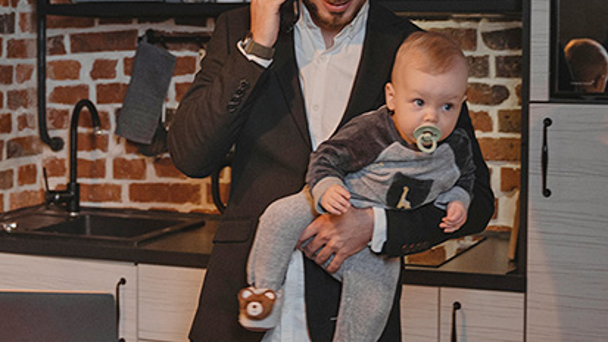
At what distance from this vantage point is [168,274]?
3068 mm

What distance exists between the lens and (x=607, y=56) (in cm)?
277

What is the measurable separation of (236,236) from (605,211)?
1.07m

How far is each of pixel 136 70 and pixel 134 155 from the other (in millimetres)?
319

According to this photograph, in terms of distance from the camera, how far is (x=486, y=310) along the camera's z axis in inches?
110

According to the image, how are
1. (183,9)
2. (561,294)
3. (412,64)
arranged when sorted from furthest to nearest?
1. (183,9)
2. (561,294)
3. (412,64)

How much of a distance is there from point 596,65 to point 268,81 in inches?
40.3

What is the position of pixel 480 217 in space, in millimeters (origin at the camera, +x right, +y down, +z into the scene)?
(336, 88, 2155)

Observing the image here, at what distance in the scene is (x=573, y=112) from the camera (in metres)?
2.80

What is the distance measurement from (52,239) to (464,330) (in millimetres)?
1215

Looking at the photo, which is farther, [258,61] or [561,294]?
[561,294]

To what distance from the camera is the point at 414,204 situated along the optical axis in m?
2.07

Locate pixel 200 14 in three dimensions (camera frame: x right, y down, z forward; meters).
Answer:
(-0.31, -0.48, 3.40)

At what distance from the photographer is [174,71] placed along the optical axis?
12.1 ft

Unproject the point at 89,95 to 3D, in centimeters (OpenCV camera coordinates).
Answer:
(-74, -26, 379)

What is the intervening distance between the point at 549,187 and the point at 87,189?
1.69 meters

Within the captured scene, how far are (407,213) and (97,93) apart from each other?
6.48 feet

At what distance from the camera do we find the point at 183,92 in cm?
369

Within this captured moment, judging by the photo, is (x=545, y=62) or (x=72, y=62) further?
(x=72, y=62)

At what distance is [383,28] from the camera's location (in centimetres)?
215

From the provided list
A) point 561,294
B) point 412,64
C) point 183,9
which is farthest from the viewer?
point 183,9

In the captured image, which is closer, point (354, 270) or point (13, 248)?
point (354, 270)

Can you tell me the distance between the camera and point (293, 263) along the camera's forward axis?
212 centimetres
